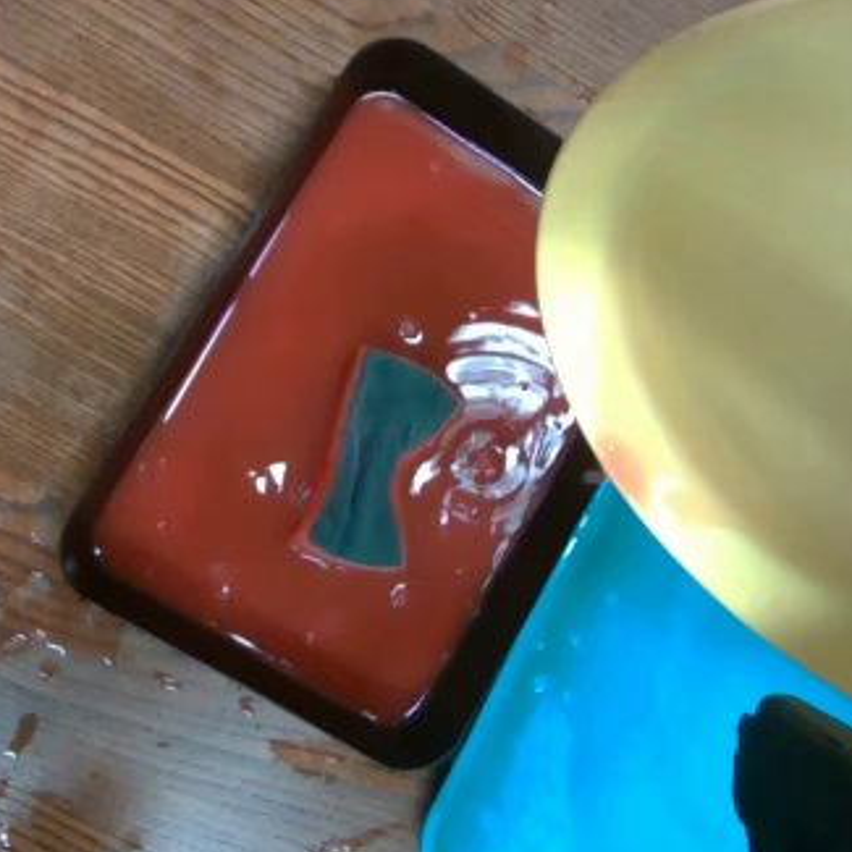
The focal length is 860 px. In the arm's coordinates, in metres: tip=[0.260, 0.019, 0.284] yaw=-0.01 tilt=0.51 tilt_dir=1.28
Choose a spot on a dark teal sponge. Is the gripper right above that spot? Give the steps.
Dark teal sponge: pixel (378, 457)
Going straight down, the gripper lands at: (226, 527)
Gap right in the picture ~ 0.069 m
Gap up in the picture ~ 0.032 m
Picture right, in the arm's axes = (cos(yaw), sin(yaw)) = (cos(-0.01), sin(-0.01)) = (1.000, -0.010)
Picture up, in the arm's axes = (-sin(yaw), cos(yaw)) = (0.010, 1.000)
Move = gap right * picture right + gap up * picture up = 0.069 * (1.000, -0.010) + 0.032 * (0.010, 1.000) = (0.069, 0.031) m
Goal = tip + move = (0.260, 0.019) + (0.069, 0.031) = (0.329, 0.050) m
Distance to move = sqrt(0.069**2 + 0.031**2) = 0.076 m
Lined up (within 0.02 m)? 0.076 >= 0.02, so no
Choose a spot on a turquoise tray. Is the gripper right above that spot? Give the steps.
Turquoise tray: pixel (614, 772)
Going straight down, the gripper lands at: (226, 527)
Gap right in the picture ~ 0.185 m
Gap up in the picture ~ -0.118 m
Picture right, in the arm's axes = (cos(yaw), sin(yaw)) = (cos(-0.01), sin(-0.01)) = (1.000, -0.010)
Picture up, in the arm's axes = (-sin(yaw), cos(yaw)) = (0.010, 1.000)
Move = gap right * picture right + gap up * picture up = 0.185 * (1.000, -0.010) + (-0.118) * (0.010, 1.000) = (0.184, -0.120) m
Goal = tip + move = (0.260, 0.019) + (0.184, -0.120) = (0.444, -0.101) m
Distance to move = sqrt(0.184**2 + (-0.120)**2) = 0.220 m
Lined up (within 0.02 m)? 0.220 >= 0.02, so no
